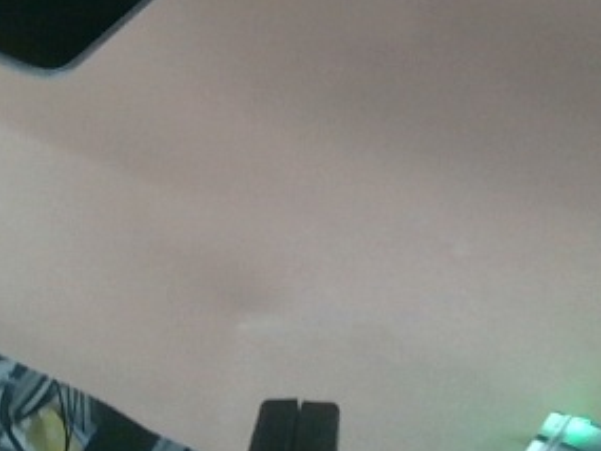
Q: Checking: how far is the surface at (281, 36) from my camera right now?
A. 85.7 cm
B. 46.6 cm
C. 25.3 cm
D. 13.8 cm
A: B
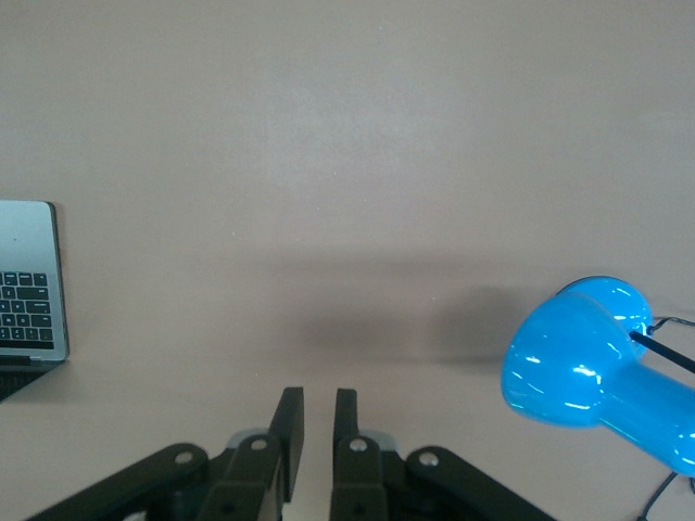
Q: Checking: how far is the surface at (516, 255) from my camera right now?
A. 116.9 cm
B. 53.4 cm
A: B
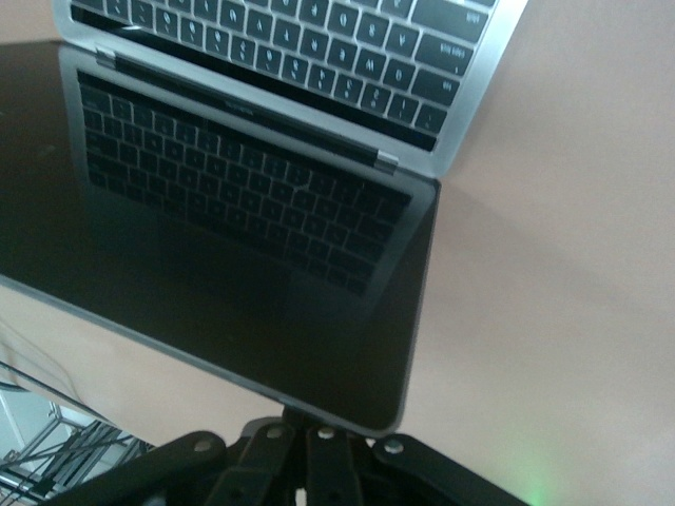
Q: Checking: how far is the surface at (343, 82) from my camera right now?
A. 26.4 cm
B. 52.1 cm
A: A
